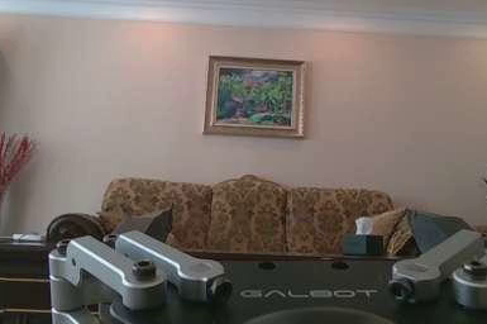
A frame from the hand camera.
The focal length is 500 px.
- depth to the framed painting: 4.0 meters
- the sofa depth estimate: 3.4 meters
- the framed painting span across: 0.8 meters
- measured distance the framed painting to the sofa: 1.0 meters
